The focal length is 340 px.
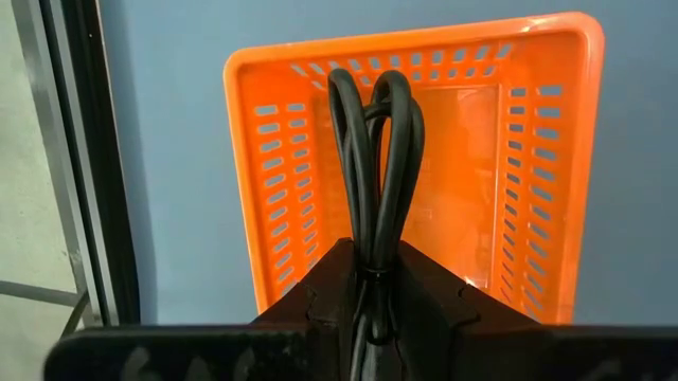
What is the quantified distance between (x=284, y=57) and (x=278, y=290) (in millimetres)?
90

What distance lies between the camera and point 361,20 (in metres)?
0.149

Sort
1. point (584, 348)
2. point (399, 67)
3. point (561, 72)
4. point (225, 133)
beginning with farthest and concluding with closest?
point (225, 133)
point (399, 67)
point (561, 72)
point (584, 348)

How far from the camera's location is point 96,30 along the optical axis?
17.2 cm

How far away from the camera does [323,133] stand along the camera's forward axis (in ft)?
0.538

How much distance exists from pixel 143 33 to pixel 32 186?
125 mm

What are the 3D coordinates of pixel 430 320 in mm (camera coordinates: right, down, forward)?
(18, 26, 70)

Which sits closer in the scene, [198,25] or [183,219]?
[198,25]

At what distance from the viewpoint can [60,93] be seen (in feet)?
0.575

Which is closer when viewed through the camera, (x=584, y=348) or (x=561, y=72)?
(x=584, y=348)

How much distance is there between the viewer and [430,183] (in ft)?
0.531

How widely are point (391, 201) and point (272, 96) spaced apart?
0.068 m

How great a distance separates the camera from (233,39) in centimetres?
16.2

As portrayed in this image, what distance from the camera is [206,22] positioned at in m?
0.163

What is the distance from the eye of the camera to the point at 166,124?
0.596ft

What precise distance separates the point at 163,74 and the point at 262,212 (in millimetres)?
101

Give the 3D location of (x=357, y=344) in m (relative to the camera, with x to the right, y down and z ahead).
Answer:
(0.004, 0.042, 0.096)

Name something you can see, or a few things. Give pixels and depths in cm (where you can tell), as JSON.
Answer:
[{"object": "orange tray", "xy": [265, 191], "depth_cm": 13.1}, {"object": "black cable", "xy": [376, 127]}]
